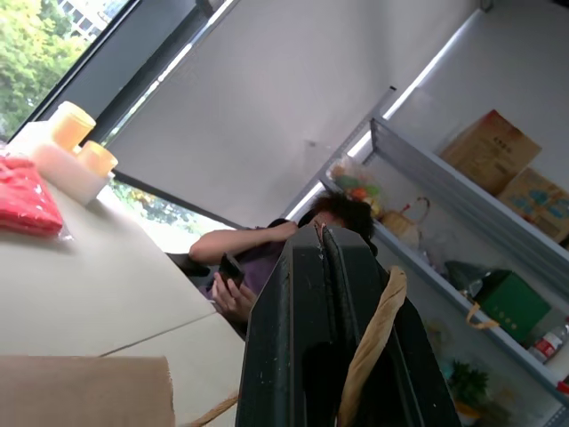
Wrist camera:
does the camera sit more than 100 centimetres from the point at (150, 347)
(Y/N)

N.

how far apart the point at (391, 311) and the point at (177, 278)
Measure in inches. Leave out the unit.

25.1

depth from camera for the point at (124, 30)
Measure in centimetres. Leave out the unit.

97.6

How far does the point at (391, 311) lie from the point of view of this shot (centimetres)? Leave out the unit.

6.0

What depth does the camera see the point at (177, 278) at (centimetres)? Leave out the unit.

65.1

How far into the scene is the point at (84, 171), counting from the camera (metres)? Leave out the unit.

0.590

